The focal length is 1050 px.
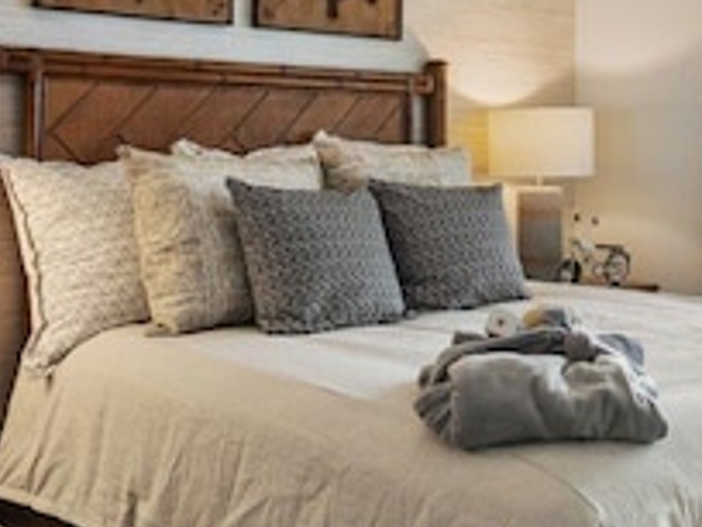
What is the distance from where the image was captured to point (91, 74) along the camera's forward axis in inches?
133

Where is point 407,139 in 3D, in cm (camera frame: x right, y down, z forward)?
(23, -48, 409)

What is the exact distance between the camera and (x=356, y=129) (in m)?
3.93

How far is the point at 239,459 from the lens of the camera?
2.13 meters

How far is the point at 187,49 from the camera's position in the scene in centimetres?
362

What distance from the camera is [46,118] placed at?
3333 millimetres

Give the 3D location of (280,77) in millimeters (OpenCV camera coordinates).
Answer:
(-223, -649, 3737)

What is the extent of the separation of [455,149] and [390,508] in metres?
2.25

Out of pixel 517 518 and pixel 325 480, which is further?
pixel 325 480

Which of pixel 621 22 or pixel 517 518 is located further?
pixel 621 22

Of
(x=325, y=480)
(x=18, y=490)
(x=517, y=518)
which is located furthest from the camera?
(x=18, y=490)

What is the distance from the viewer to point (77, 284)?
9.75 ft

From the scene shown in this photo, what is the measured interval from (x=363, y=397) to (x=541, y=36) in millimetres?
2878

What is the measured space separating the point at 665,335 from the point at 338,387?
879 mm

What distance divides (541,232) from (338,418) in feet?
7.55

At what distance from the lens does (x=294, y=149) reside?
356 centimetres

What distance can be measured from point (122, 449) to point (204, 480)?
39 cm

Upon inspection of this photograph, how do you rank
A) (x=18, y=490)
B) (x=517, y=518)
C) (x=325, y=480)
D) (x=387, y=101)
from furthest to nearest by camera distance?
(x=387, y=101) > (x=18, y=490) > (x=325, y=480) > (x=517, y=518)

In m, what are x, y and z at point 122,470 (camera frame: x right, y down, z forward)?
(-0.48, 0.45, 2.53)

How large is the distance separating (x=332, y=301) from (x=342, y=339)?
7.0 inches

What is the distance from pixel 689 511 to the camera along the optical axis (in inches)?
63.6

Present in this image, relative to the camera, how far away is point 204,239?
2.91 m

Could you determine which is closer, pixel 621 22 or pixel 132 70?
pixel 132 70
